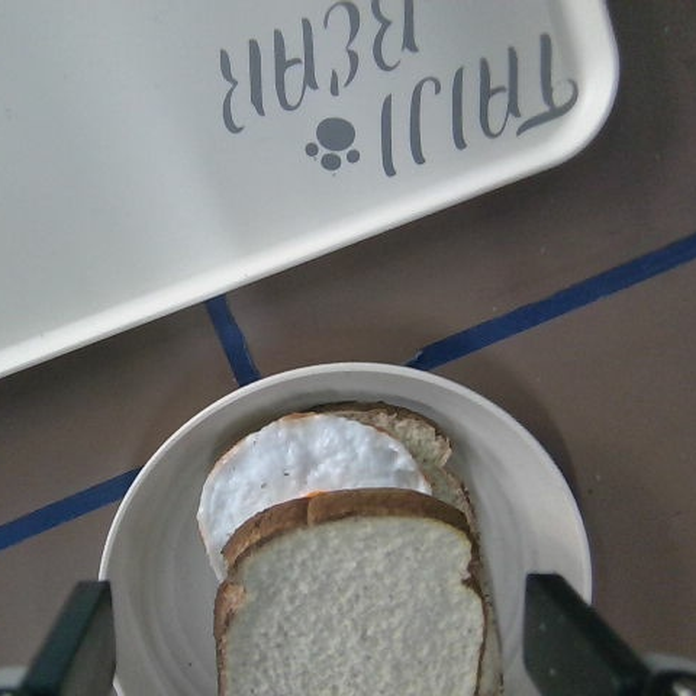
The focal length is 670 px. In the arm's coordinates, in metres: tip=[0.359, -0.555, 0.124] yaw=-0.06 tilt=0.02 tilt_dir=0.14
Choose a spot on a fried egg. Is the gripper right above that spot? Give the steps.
Fried egg: at (289, 464)
Spot straight below the gripper: (290, 470)
Offset right in the image ≈ -0.001 m
Offset up in the image ≈ 0.002 m
Image right, in the arm's axes = (cos(yaw), sin(yaw)) = (cos(-0.06), sin(-0.06)) = (0.998, -0.060)
Image up, in the arm's axes = (-sin(yaw), cos(yaw)) = (0.060, 0.998)
Move = offset right × image right + offset up × image up = -0.001 × (0.998, -0.060) + 0.002 × (0.060, 0.998) = (-0.001, 0.002) m
New position = tip + move = (0.359, -0.555) + (-0.001, 0.002) = (0.358, -0.553) m
Distance to move = √((-0.001)² + 0.002²) = 0.002 m
Lined up (within 0.02 m)? 0.002 < 0.02, so yes
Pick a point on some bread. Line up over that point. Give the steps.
Bread: at (355, 602)
Spot straight below the gripper: (290, 470)
Offset right in the image ≈ 0.022 m
Offset up in the image ≈ -0.045 m
Image right, in the arm's axes = (cos(yaw), sin(yaw)) = (cos(-0.06), sin(-0.06)) = (0.998, -0.060)
Image up, in the arm's axes = (-sin(yaw), cos(yaw)) = (0.060, 0.998)
Move = offset right × image right + offset up × image up = 0.022 × (0.998, -0.060) + (-0.045) × (0.060, 0.998) = (0.019, -0.046) m
New position = tip + move = (0.359, -0.555) + (0.019, -0.046) = (0.378, -0.601) m
Distance to move = √(0.019² + (-0.046)²) = 0.050 m
Lined up to begin with (within 0.02 m)? 0.050 ≥ 0.02, so no
